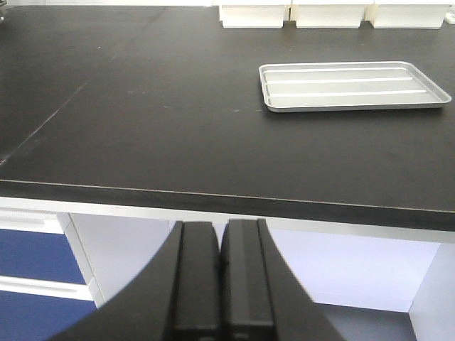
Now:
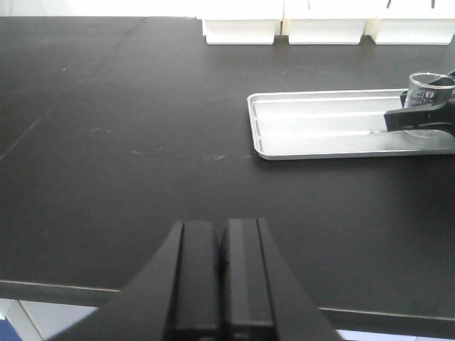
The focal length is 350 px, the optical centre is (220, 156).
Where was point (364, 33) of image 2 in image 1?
[364, 19]
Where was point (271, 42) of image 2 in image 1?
[281, 26]
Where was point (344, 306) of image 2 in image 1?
[330, 201]
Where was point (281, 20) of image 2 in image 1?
[289, 7]
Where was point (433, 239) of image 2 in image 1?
[403, 163]
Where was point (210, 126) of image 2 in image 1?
[228, 89]
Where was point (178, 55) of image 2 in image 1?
[197, 36]
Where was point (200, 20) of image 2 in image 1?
[217, 7]
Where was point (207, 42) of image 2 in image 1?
[223, 26]
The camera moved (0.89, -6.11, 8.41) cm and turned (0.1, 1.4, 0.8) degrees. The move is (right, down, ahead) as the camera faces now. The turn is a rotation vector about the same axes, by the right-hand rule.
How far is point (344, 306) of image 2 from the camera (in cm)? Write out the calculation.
In image 1: (330, 201)
Lens distortion: small
With the camera's turn undone = (330, 201) rotated by (-0.1, -1.4, -0.8) degrees = (321, 200)
Shift in y = 200 − 306 = -106 px
Pixels from centre = 200 − 156 = 44 px
Depth = (focal length × move down − pixels from centre × move ahead) / shift = (350 × (-6.11) − 44 × 8.41) / (-106) = (-2138.5 − 370.04) / (-106) = -2508.54 / (-106) = 23.7 cm
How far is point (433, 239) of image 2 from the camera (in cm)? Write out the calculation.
In image 1: (403, 163)
Lens distortion: small
With the camera's turn undone = (403, 163) rotated by (-0.1, -1.4, -0.8) degrees = (392, 161)
Shift in y = 161 − 239 = -78 px
Pixels from centre = 161 − 156 = 5 px
Depth = (focal length × move down − pixels from centre × move ahead) / shift = (350 × (-6.11) − 5 × 8.41) / (-78) = (-2138.5 − 42.05) / (-78) = -2180.55 / (-78) = 28.0 cm
